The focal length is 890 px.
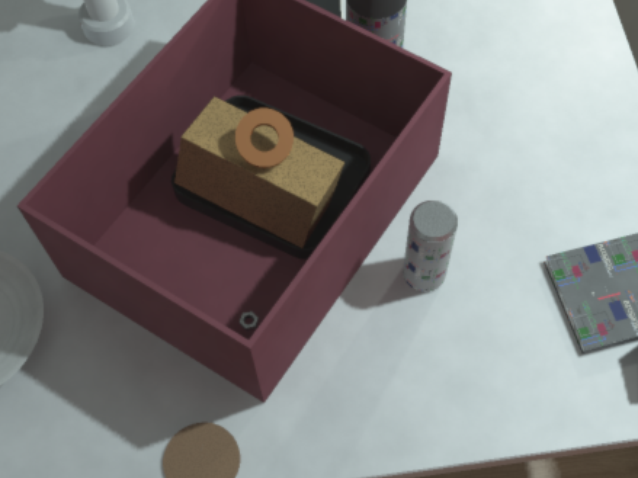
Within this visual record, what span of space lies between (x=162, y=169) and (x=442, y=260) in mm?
395

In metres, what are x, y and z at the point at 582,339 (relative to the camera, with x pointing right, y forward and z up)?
(0.306, 1.027, -0.117)

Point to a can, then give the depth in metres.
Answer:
[429, 244], 0.969 metres

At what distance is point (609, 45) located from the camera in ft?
4.108

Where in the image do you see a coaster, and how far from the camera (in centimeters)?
[201, 461], 98.1 centimeters

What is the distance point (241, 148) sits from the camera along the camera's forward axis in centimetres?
100.9

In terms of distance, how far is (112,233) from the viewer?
44.24 inches

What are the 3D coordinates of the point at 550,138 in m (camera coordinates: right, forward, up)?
(0.306, 1.180, 0.133)

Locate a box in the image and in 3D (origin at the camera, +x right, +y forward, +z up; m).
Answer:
[250,188], at (-0.079, 1.042, 0.059)

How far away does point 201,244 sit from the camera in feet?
3.651

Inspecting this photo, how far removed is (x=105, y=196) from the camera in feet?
3.555

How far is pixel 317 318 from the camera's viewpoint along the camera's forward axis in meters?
1.038

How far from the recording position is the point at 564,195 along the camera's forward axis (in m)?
1.138

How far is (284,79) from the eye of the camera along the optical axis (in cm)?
123.2

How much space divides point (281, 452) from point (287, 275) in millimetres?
219

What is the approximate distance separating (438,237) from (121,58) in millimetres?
560
